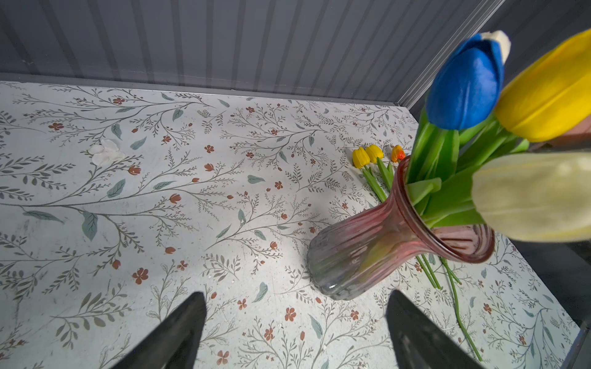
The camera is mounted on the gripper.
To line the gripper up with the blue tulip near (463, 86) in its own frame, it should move 0.088 m to the right and 0.082 m up.
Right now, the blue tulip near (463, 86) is 0.133 m from the gripper tips.
